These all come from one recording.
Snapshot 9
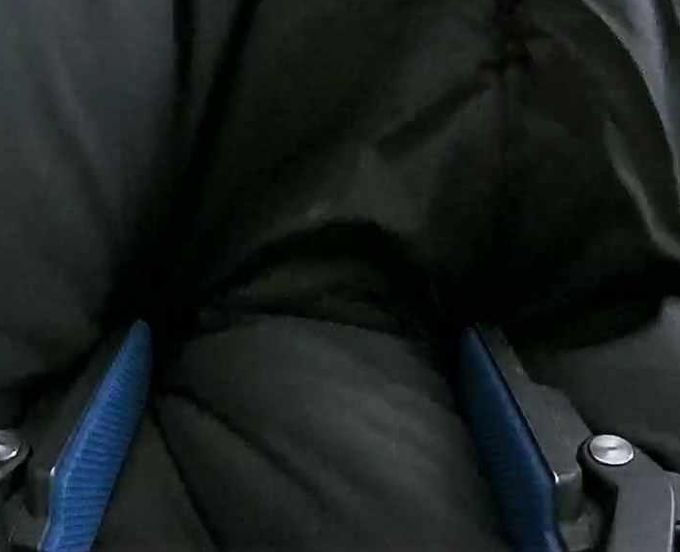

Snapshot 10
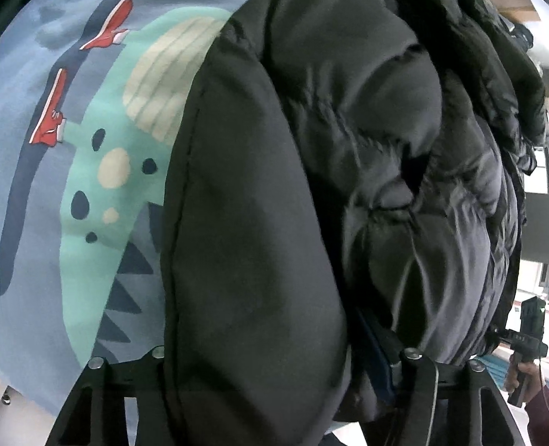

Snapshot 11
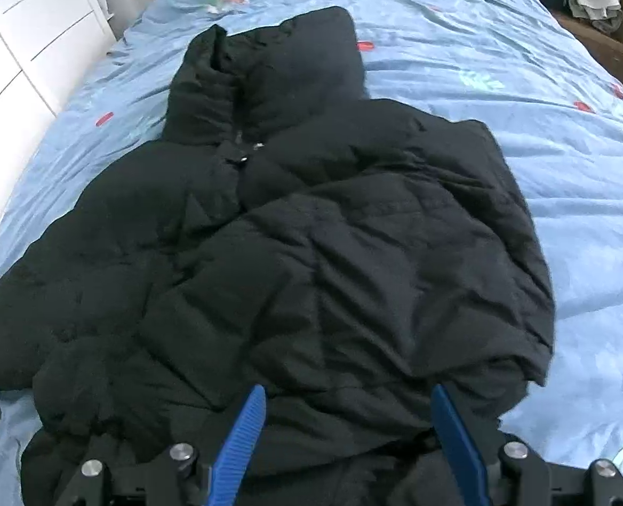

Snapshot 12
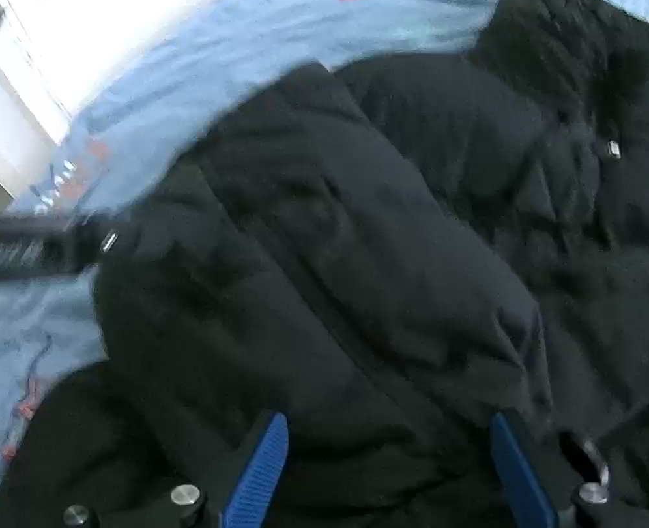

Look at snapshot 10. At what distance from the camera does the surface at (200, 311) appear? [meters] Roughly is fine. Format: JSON {"estimate_m": 0.06}
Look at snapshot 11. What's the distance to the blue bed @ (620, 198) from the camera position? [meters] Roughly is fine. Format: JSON {"estimate_m": 0.26}
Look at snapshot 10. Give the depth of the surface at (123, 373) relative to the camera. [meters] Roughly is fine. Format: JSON {"estimate_m": 0.05}
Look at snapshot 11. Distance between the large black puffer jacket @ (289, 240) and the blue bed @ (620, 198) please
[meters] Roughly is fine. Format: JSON {"estimate_m": 0.39}
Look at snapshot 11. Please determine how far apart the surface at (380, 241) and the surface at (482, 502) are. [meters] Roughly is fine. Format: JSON {"estimate_m": 0.15}
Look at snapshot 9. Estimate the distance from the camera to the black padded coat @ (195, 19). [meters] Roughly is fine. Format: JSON {"estimate_m": 0.10}
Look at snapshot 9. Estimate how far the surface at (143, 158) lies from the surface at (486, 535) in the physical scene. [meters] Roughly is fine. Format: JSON {"estimate_m": 0.08}
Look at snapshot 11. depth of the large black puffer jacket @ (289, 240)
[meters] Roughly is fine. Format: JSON {"estimate_m": 0.19}
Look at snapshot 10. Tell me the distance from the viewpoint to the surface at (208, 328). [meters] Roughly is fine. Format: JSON {"estimate_m": 0.06}
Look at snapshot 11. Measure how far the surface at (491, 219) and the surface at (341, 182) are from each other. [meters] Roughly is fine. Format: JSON {"estimate_m": 0.10}
